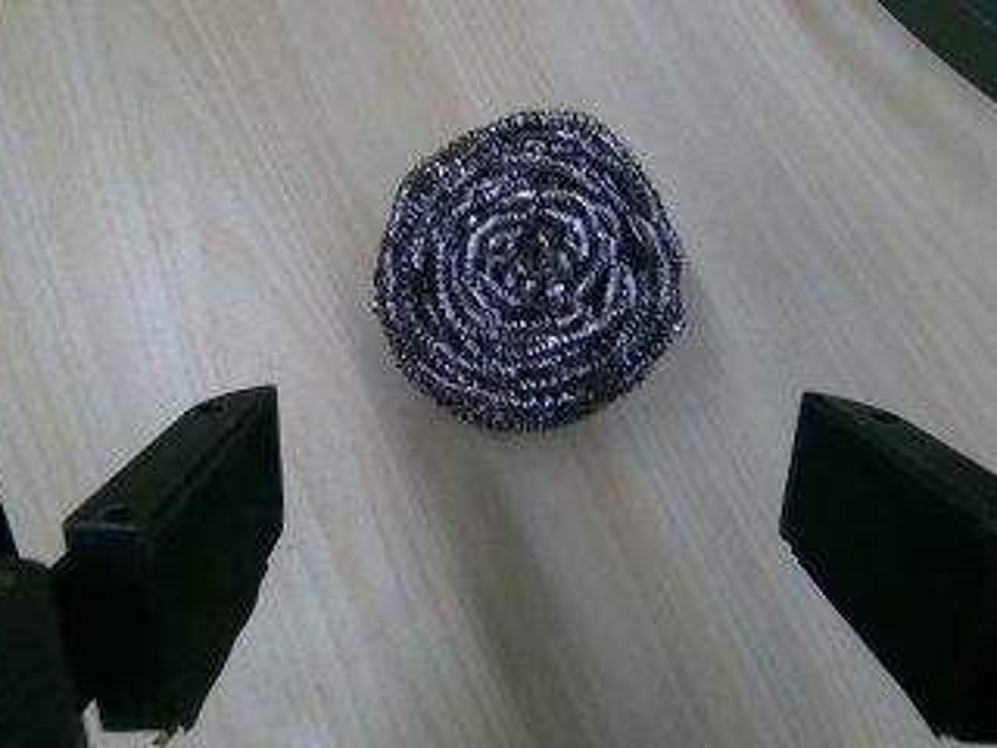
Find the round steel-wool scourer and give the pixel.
(528, 269)
